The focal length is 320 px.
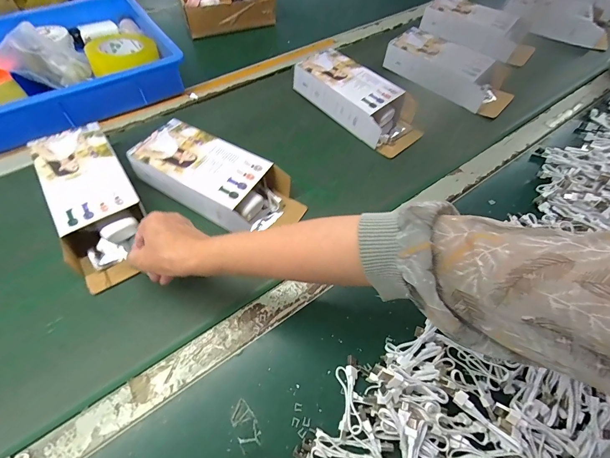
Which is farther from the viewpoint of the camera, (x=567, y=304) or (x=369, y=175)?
(x=369, y=175)

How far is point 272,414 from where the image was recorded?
1.078 ft

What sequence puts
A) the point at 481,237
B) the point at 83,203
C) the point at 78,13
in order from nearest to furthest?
the point at 481,237, the point at 83,203, the point at 78,13

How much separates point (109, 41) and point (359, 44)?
0.523 metres

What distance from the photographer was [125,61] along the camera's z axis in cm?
61.2

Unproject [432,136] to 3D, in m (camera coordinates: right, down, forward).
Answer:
(0.264, -0.191, 0.661)

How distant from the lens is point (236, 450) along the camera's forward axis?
310 millimetres

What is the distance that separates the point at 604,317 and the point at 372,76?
51.8 centimetres

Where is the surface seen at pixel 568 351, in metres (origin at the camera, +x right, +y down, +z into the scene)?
(0.167, 0.077, 0.202)

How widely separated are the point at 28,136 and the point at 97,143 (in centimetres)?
14.7

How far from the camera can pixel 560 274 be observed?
19.1cm

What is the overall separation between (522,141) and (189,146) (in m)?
0.562

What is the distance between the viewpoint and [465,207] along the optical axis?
0.484 metres

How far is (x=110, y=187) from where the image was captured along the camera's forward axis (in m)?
0.426

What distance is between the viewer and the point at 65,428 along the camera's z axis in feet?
1.053

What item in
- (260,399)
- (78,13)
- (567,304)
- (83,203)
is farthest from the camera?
(78,13)

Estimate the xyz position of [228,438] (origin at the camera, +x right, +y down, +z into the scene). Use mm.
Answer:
(-75, 206, 316)

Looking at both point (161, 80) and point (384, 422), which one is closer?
point (384, 422)

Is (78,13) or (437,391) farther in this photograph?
(78,13)

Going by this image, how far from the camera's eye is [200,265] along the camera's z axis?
0.313 m

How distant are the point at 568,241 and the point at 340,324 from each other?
24.6cm

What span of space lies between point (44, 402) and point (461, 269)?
0.475 metres

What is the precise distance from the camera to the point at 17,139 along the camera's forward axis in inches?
20.09
